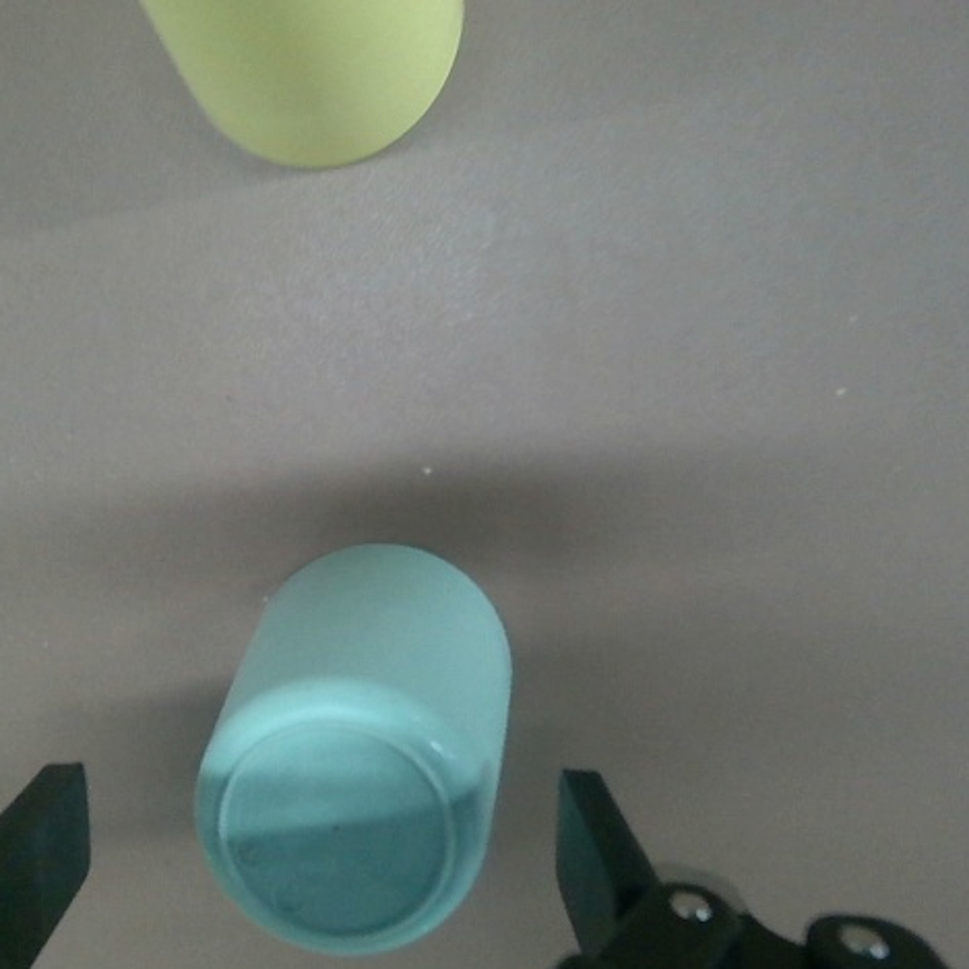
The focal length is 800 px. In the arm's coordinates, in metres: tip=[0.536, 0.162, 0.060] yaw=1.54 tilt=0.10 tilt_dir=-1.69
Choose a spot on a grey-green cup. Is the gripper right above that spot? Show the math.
Grey-green cup: at (360, 744)
Spot straight below the gripper: (330, 790)
Error right in the image ~ 0.009 m
Error up in the image ~ 0.018 m
Image right, in the arm's axes = (cos(yaw), sin(yaw)) = (cos(1.54), sin(1.54)) = (0.031, 1.000)
Image up, in the arm's axes = (-sin(yaw), cos(yaw)) = (-1.000, 0.031)
Move = error right * image right + error up * image up = 0.009 * (0.031, 1.000) + 0.018 * (-1.000, 0.031) = (-0.018, 0.010) m
New position = tip + move = (0.536, 0.162) + (-0.018, 0.010) = (0.518, 0.172) m
Length of the move = sqrt((-0.018)**2 + 0.010**2) = 0.021 m
Lined up (within 0.02 m)? 0.021 >= 0.02, so no
